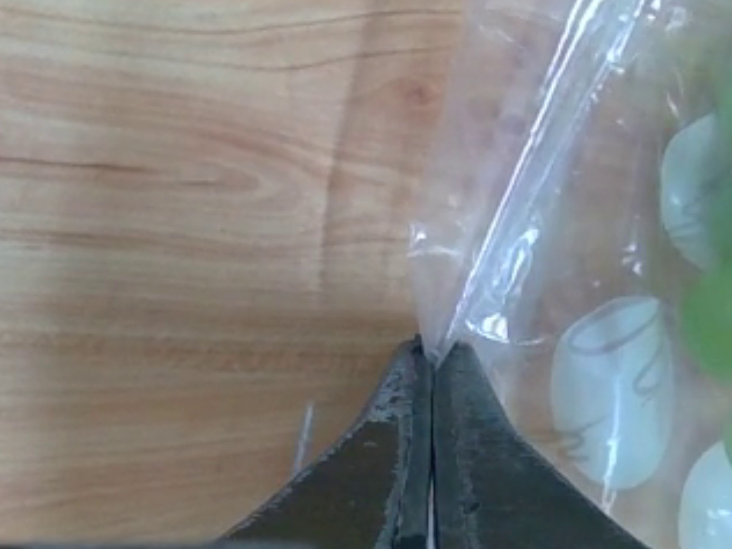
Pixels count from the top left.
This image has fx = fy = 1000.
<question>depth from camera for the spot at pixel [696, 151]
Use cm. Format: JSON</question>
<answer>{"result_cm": 14.9}</answer>
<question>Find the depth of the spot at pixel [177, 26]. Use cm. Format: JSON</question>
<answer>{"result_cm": 13.5}</answer>
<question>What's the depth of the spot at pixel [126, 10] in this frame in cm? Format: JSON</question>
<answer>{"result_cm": 13.3}</answer>
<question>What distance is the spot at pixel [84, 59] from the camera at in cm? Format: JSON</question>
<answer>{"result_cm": 13.3}</answer>
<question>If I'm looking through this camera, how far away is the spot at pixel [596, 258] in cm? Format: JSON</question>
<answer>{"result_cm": 15.2}</answer>
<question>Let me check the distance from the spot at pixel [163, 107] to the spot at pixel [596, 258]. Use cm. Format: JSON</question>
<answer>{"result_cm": 6.8}</answer>
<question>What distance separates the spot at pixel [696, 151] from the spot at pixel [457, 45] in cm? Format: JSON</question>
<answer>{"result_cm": 4.0}</answer>
